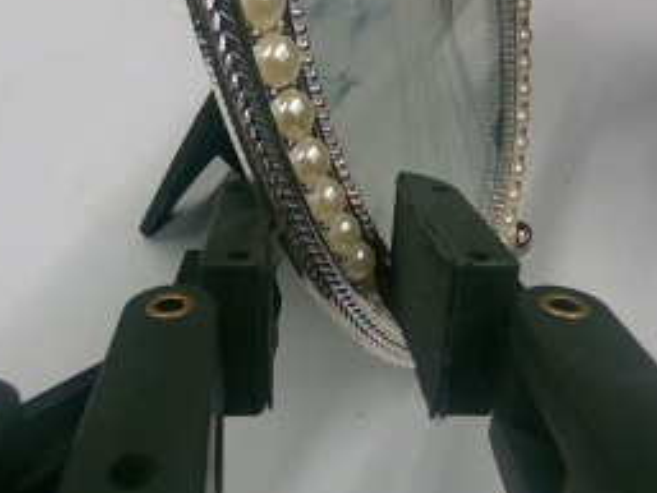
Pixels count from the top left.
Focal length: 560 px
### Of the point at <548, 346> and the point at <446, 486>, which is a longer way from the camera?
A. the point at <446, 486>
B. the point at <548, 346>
A.

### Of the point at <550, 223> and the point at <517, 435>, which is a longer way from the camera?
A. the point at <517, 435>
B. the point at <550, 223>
B.

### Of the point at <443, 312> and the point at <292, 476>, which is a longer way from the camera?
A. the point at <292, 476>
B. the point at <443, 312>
A.

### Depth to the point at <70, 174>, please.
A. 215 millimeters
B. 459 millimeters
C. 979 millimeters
A.

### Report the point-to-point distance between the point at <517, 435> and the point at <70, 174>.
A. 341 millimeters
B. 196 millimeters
B.

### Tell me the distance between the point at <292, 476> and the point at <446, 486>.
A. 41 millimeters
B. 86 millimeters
A.

